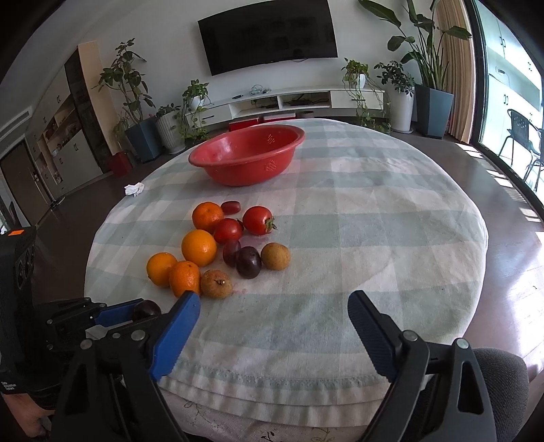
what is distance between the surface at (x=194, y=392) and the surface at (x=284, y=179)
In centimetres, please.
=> ~29.8 cm
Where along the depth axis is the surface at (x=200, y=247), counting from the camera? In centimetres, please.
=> ~20.1 cm
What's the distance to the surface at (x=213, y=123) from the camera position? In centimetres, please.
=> ~190.4 cm
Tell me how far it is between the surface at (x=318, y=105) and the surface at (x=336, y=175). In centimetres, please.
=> ~188.3 cm
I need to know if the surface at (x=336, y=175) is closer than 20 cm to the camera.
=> no
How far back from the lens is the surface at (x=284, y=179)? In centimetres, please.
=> ~31.7 cm
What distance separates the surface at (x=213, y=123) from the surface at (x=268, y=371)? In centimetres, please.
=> ~227.6 cm
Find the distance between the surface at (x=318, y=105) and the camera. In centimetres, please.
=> ~172.0 cm
